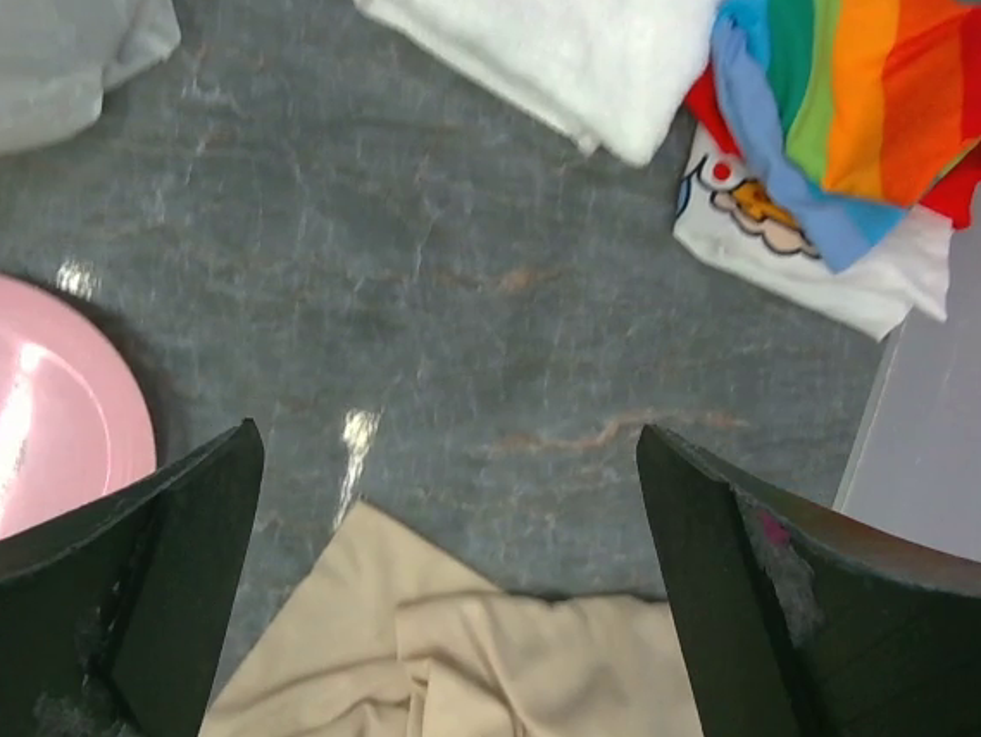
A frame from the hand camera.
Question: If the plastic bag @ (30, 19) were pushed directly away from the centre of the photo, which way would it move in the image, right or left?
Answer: left

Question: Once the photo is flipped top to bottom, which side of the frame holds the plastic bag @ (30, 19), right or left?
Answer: left

